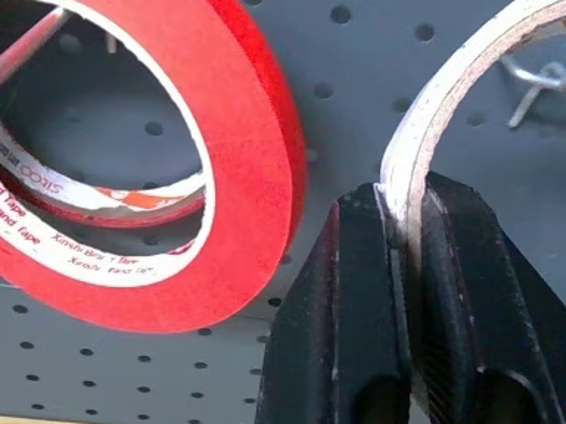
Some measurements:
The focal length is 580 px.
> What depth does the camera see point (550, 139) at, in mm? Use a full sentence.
The estimated depth of point (550, 139) from the camera is 178 millimetres.
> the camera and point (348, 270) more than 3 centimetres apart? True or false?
True
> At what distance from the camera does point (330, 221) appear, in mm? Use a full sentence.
Along the camera's viewing axis, point (330, 221) is 77 millimetres out.
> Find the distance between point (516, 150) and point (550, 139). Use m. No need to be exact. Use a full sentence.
The Euclidean distance from point (516, 150) to point (550, 139) measures 0.01 metres.
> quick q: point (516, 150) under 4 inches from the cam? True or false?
False
